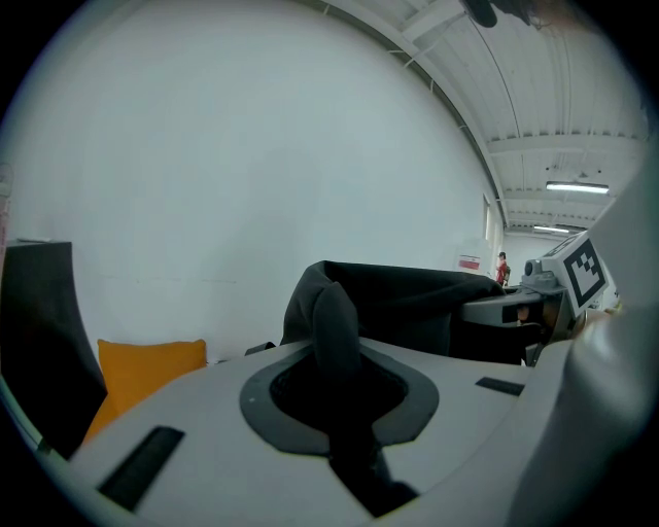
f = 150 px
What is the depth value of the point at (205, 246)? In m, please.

Roughly 0.368 m from the viewpoint.

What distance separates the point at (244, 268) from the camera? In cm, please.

Roughly 43.2 cm.

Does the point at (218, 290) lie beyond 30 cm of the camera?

Yes.

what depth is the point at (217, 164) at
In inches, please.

The depth is 13.6 in.

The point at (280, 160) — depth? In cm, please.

About 43.3 cm from the camera.

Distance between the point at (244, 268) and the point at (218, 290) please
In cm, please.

About 10.6 cm, straight-line.

